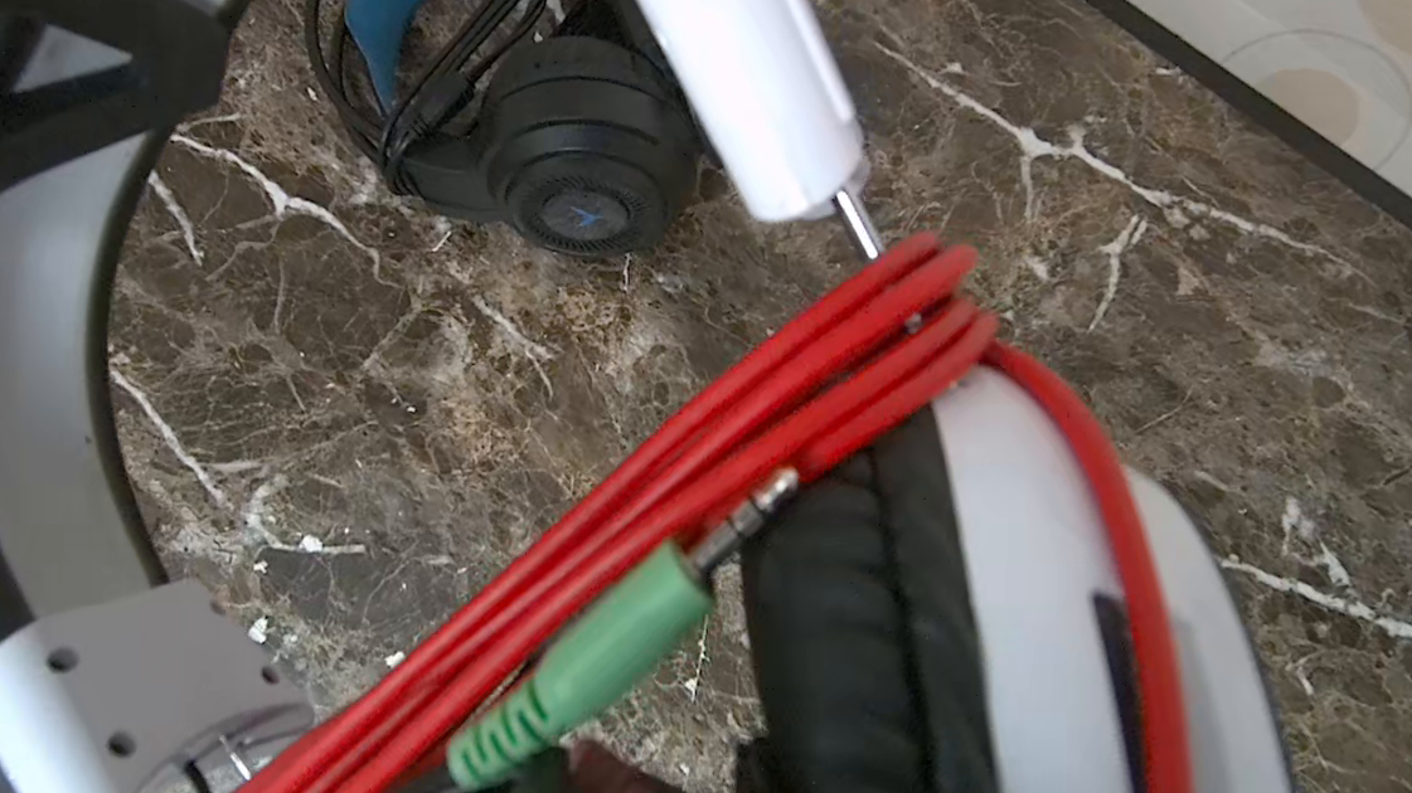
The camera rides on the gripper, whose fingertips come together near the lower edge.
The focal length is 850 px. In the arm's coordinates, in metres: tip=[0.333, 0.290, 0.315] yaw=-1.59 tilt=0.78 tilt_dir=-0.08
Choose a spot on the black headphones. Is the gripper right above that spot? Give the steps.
Black headphones: pixel (549, 136)
Going straight down, the gripper lands at: (651, 784)
Error right in the picture: about -0.029 m
Error up in the picture: about 0.183 m
Picture right, in the arm's axes = (cos(yaw), sin(yaw)) = (cos(-1.59), sin(-1.59)) = (-0.019, -1.000)
Picture up, in the arm's axes = (-sin(yaw), cos(yaw)) = (1.000, -0.019)
Move = error right * picture right + error up * picture up = -0.029 * (-0.019, -1.000) + 0.183 * (1.000, -0.019) = (0.184, 0.026) m
Target = tip + move = (0.333, 0.290) + (0.184, 0.026) = (0.517, 0.316) m
Distance to move = sqrt(0.184^2 + 0.026^2) = 0.186 m
Lined up (within 0.02 m)? 0.186 >= 0.02, so no
